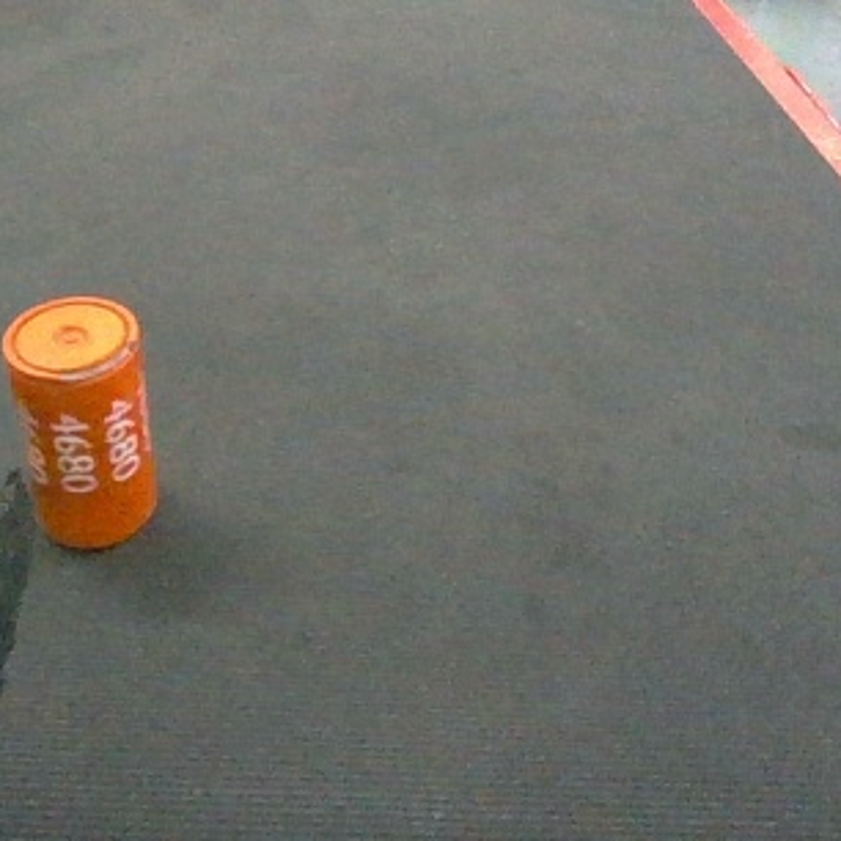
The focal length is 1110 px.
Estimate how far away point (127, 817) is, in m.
0.32
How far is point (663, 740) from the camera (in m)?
0.34
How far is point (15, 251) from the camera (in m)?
0.59
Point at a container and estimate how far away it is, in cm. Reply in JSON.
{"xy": [70, 350], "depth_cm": 36.7}
